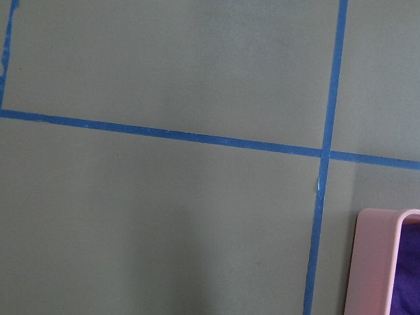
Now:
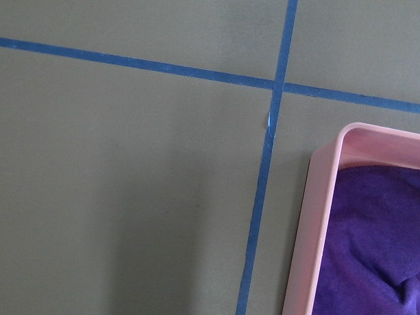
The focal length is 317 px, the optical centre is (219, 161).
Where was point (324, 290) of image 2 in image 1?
out of view
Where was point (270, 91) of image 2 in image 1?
[319, 158]
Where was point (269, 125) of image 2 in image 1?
[319, 189]
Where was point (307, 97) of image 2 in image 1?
[351, 163]
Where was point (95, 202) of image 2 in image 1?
[167, 263]
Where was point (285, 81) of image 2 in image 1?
[331, 149]
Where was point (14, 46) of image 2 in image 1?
[87, 126]
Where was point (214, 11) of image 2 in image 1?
[265, 89]
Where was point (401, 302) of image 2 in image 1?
out of view
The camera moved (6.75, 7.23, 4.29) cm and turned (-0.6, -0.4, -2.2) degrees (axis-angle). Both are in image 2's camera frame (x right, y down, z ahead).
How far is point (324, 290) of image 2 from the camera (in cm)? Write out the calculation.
Match in image 1: out of view, so can't triangulate
Depth by eye ≈ 29.8 cm
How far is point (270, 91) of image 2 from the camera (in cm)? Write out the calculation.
Match in image 1: (319, 158)
Lens distortion: small
Corrected for the turn = (319, 158) rotated by (0.6, 0.4, 2.2) degrees = (322, 159)
Disparity in y = 159 − 91 = 68 px
Pixels from centre = 159 − 161 = -2 px
Depth = (focal length × move down − pixels from centre × move ahead) / disparity = (317 × 7.23 − (-2) × 4.29) / 68 = (2291.91 − (-8.58)) / 68 = 2300.49 / 68 = 33.8 cm
